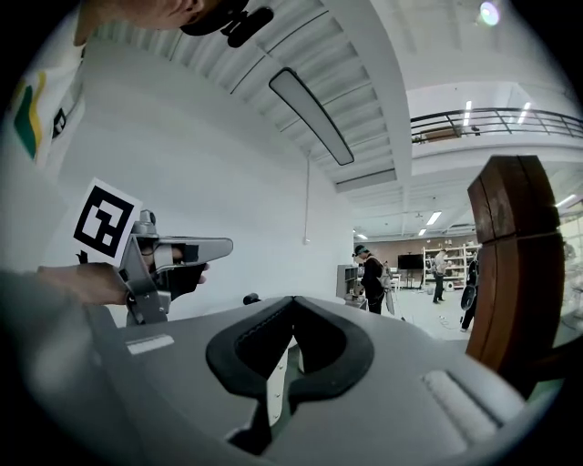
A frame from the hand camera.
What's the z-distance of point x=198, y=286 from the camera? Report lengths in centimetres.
Looks like 68.6 centimetres.

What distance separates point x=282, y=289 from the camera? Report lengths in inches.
Depth: 47.6 inches.

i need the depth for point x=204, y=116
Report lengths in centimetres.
Estimated at 71.3 centimetres.

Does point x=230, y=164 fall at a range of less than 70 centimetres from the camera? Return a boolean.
False

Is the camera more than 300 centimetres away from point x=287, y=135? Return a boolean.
False

